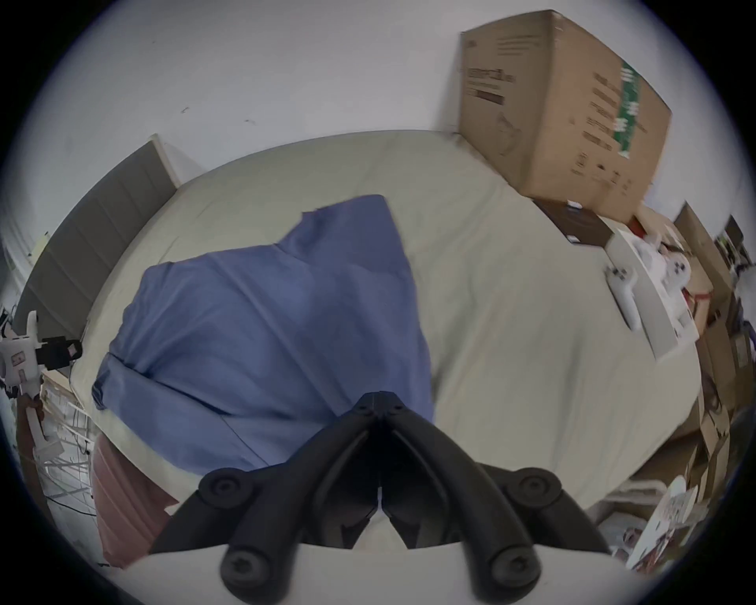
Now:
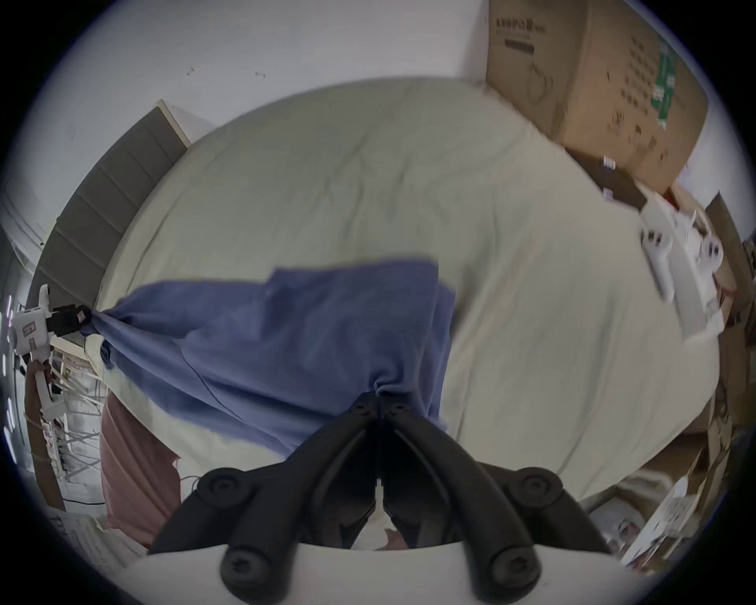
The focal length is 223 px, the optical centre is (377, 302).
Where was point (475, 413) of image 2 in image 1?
hidden
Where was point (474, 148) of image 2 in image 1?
[451, 203]
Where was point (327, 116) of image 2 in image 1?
[315, 163]
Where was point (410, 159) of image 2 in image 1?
[394, 217]
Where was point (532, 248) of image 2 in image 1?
[503, 300]
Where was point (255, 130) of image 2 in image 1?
[245, 170]
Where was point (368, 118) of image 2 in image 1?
[354, 169]
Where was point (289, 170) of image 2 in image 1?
[280, 220]
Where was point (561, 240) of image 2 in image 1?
[529, 289]
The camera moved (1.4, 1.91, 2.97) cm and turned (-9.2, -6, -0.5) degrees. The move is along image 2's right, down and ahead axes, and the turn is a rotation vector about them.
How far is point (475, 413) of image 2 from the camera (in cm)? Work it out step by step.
In image 1: hidden, so can't triangulate
Depth: about 15.1 cm
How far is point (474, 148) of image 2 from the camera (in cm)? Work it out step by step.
In image 1: (451, 203)
Lens distortion: too large to triangulate
Depth: about 28.6 cm
